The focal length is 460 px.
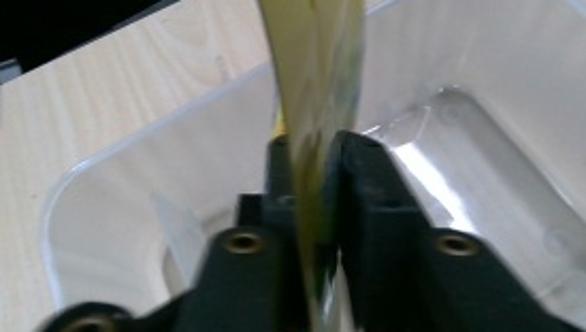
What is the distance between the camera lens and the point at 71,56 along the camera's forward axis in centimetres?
33.2

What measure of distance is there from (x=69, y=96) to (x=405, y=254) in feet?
1.003

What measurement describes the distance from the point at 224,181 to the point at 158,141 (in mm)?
60

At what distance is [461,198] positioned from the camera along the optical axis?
0.258 m

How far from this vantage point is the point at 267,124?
0.743ft

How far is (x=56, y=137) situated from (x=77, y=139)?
0.055 feet

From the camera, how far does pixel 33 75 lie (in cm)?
32.9

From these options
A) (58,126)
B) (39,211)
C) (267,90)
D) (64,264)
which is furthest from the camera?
(58,126)

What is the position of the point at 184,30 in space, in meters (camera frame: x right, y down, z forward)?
(-0.079, -0.098, 0.328)

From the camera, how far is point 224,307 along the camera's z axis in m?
0.059

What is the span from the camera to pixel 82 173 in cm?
18.8

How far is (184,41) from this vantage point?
1.063ft

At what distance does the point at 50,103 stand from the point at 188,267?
164 mm

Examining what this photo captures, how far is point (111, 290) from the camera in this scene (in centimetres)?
21.5

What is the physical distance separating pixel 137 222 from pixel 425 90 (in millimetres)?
179

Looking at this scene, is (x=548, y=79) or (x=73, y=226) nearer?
(x=73, y=226)

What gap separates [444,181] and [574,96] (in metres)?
0.077

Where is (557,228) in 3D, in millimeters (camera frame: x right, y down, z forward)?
(136, 32, 245)

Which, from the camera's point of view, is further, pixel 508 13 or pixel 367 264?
pixel 508 13

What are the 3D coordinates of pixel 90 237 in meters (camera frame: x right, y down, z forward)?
(-0.090, 0.031, 0.204)

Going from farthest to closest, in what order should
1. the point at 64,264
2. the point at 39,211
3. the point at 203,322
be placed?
the point at 39,211 > the point at 64,264 > the point at 203,322

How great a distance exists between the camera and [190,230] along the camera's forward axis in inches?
10.39

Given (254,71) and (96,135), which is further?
(96,135)
